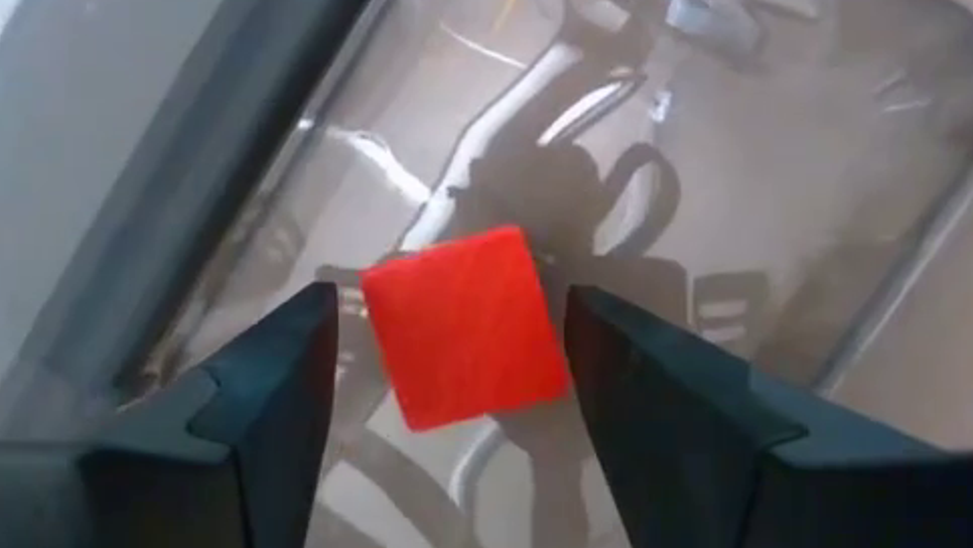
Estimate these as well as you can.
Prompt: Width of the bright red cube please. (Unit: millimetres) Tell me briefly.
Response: A gripper closing on the bright red cube needs an opening of about 28 mm.

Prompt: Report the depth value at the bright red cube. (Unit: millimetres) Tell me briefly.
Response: From where the picture was taken, the bright red cube is about 106 mm away.

